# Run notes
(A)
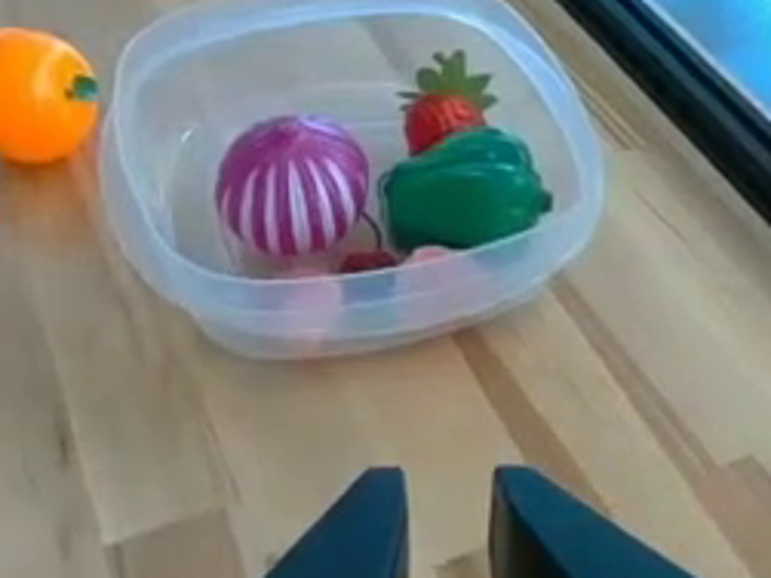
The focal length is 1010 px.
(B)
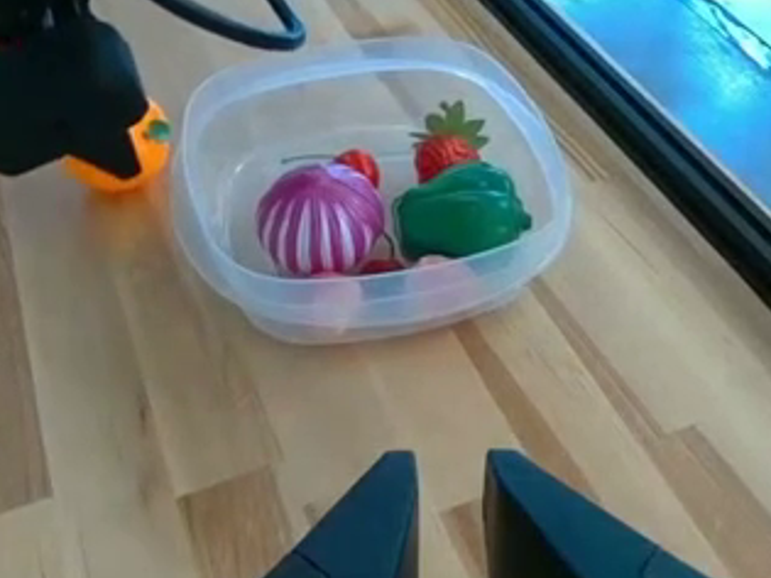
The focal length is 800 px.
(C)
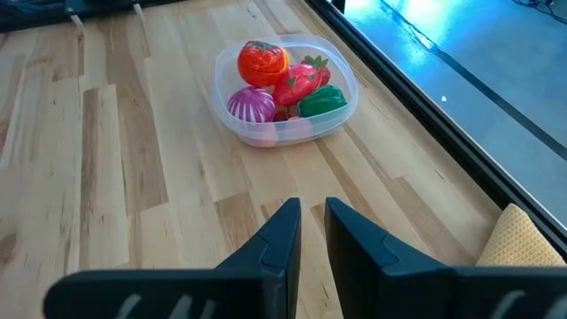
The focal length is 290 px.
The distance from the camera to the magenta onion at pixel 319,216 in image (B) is 34.7 centimeters.
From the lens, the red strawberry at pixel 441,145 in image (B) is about 38.1 centimeters away.
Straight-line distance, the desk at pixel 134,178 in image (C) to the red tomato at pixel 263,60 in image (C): 19.7 centimeters.
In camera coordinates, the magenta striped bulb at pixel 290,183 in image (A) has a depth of 34.9 centimeters.
